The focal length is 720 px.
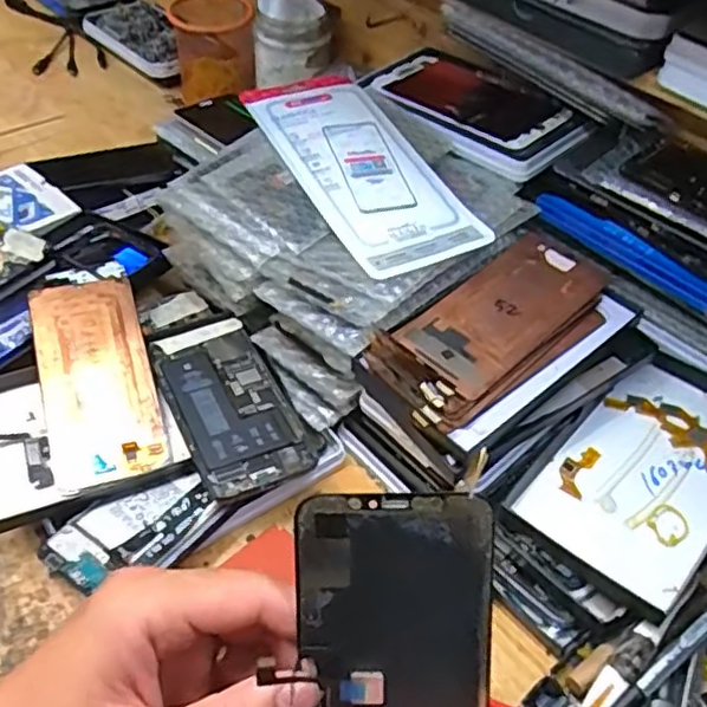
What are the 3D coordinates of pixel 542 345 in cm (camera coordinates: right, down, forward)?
(11.8, -0.5, 45.2)

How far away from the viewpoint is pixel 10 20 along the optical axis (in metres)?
0.916

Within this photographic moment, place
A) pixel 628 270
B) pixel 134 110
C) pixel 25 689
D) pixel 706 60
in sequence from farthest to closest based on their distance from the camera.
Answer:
pixel 134 110 → pixel 628 270 → pixel 706 60 → pixel 25 689

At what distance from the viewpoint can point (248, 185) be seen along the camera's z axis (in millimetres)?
480

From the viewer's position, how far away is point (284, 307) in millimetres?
468

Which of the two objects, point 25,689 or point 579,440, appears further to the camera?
point 579,440

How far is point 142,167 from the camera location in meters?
0.723

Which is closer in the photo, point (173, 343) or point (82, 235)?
point (173, 343)

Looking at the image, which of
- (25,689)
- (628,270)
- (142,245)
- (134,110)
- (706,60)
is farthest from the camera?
(134,110)

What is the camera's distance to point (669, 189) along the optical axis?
45.4 centimetres

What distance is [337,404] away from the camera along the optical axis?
478mm

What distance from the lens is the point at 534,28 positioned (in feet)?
1.565

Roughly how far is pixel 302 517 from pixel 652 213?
32.8 centimetres

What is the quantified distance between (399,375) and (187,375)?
159 millimetres

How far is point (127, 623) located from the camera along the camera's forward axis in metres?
0.238

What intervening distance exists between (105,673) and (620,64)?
43.2 cm

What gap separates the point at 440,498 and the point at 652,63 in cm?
33.4

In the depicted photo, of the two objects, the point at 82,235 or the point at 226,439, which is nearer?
the point at 226,439

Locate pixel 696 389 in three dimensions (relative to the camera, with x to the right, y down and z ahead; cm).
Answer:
(23.2, 2.4, 48.7)

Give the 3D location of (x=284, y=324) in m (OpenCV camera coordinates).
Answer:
(-0.049, -0.020, 0.506)

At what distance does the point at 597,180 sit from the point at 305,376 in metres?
0.233

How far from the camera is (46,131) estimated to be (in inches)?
29.12

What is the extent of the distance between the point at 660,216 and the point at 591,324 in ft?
0.257
